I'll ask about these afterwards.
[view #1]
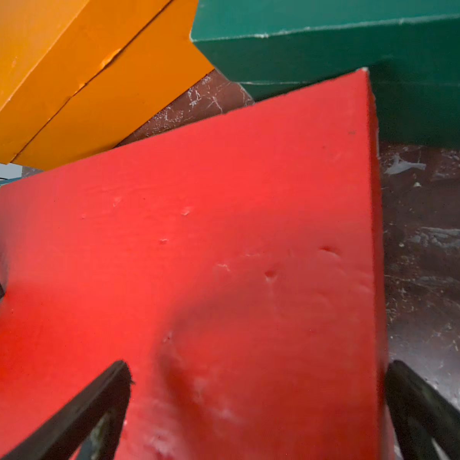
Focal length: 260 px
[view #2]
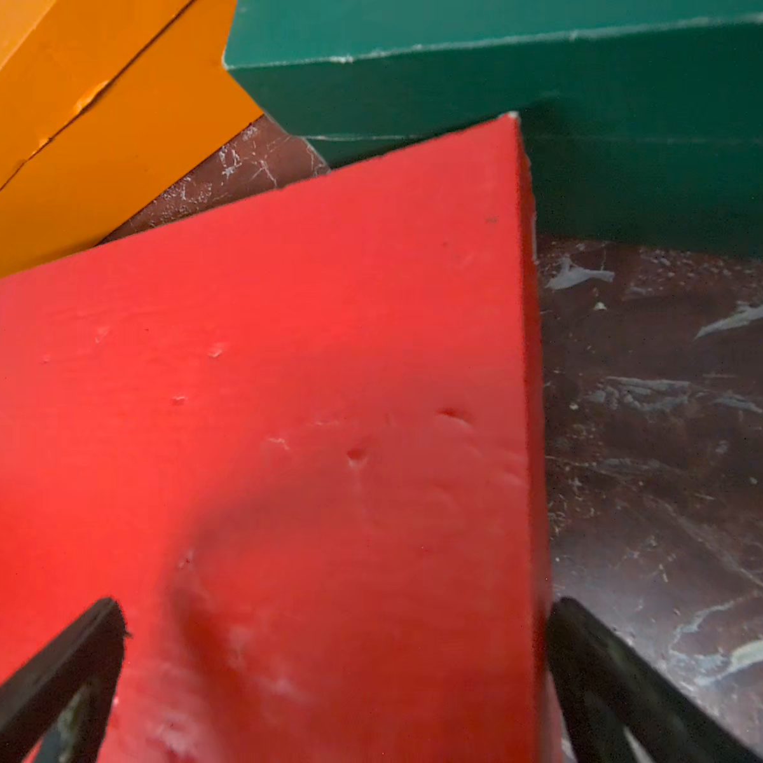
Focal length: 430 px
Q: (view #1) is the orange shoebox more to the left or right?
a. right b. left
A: b
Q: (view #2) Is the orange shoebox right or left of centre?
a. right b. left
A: b
